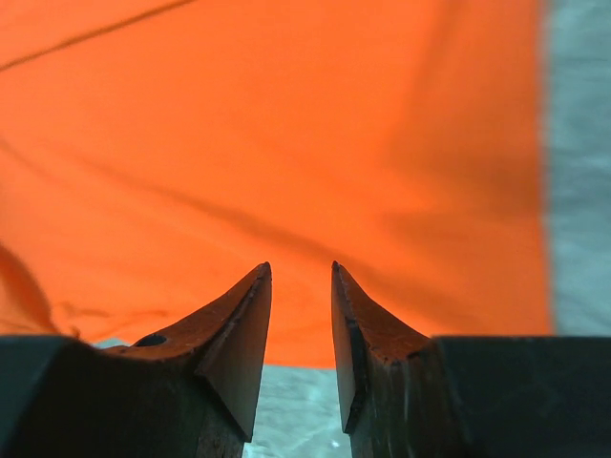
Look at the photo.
Please tell me the depth of the spot at pixel [481, 197] as seen from the camera.

About 0.193 metres

How far does the camera sit from the spot at pixel [115, 194]?

About 0.269 metres

Can you see whether the spot at pixel [68, 22] or the spot at pixel [444, 190] is farther from the camera?

The spot at pixel [68, 22]

At what distance from the camera does the spot at pixel [279, 168] appear?

About 0.222 metres

distance from camera to the spot at pixel [392, 181]?

About 0.204 metres

Need depth of the spot at pixel [182, 40] from the camera.

About 0.211 metres

In three-dimensional space, how far apart are the spot at pixel [392, 181] and the spot at pixel [68, 22]?

About 0.221 metres

